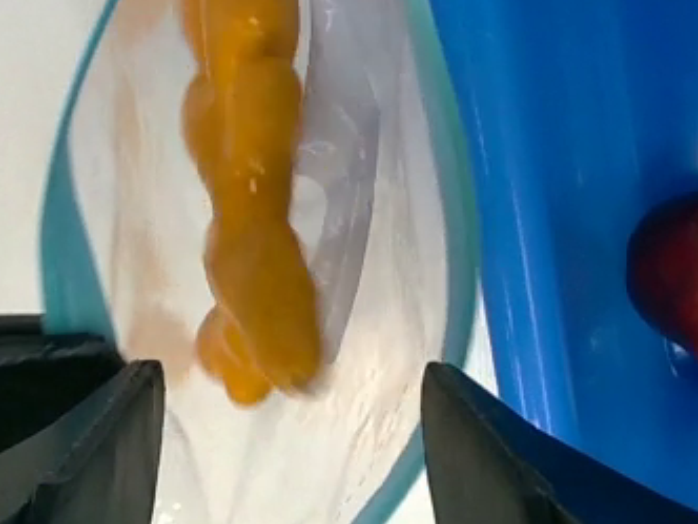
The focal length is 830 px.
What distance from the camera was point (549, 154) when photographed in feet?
1.020

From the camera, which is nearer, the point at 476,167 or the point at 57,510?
the point at 57,510

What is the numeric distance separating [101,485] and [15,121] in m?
0.332

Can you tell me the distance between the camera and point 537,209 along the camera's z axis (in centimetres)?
20.3

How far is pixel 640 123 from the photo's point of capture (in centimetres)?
29.9

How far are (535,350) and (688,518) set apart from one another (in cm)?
12.7

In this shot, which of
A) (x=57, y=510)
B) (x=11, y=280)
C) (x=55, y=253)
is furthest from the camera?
(x=11, y=280)

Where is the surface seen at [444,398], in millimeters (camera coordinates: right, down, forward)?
(15, 21, 129)

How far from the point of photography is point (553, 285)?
20.8 centimetres

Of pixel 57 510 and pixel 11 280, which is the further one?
pixel 11 280

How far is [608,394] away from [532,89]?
0.119 metres

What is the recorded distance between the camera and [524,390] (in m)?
0.209

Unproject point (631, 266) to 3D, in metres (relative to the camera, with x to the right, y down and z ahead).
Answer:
(0.097, 0.002, 0.289)

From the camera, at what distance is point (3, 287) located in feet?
1.370

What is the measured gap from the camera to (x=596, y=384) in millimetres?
321

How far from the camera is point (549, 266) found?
0.680 ft

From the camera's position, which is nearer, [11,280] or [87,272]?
[87,272]

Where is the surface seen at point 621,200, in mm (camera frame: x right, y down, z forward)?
(98, -22, 305)

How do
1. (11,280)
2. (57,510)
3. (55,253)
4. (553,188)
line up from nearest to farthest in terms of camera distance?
(57,510), (55,253), (553,188), (11,280)

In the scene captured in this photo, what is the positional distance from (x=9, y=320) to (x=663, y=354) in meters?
0.243

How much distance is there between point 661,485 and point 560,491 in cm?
26.0

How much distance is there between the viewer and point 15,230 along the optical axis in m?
0.407

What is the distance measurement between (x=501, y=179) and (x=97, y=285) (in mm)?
99
